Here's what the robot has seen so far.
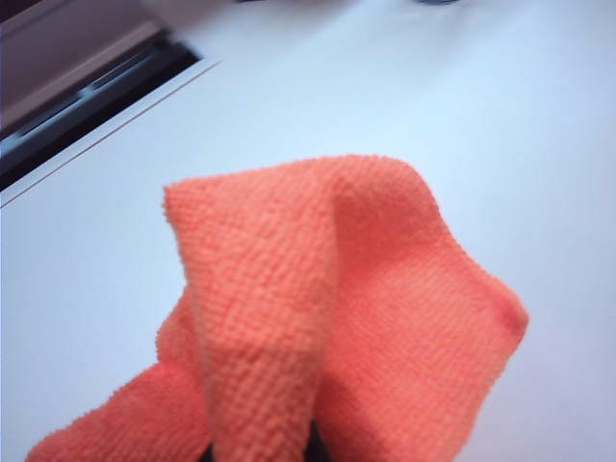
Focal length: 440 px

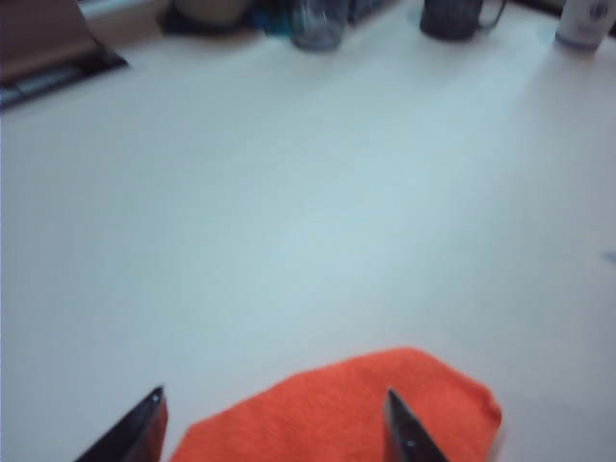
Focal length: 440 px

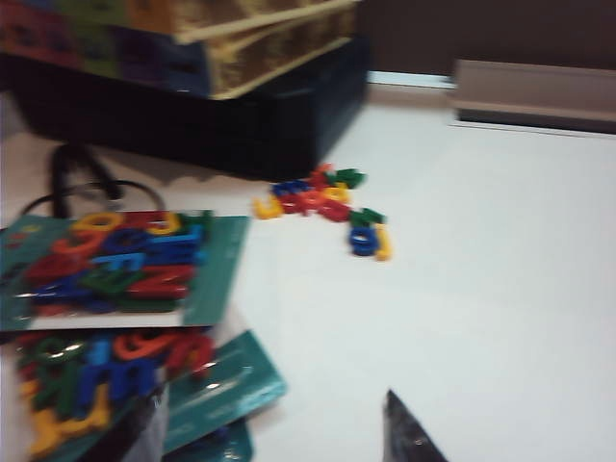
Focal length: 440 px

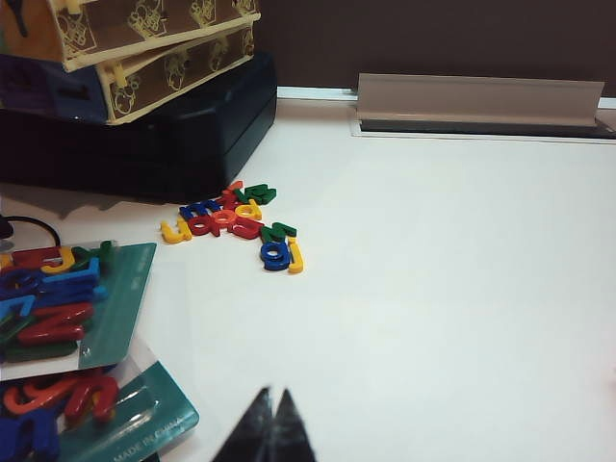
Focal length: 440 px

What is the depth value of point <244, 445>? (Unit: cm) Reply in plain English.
Roughly 7.8 cm.
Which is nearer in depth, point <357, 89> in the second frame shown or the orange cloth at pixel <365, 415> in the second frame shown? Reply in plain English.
The orange cloth at pixel <365, 415> in the second frame shown.
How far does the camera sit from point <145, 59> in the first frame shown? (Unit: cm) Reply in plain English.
Depth: 38.4 cm.
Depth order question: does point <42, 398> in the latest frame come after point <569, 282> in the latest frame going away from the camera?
no
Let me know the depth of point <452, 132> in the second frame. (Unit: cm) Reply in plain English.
43.8 cm from the camera.
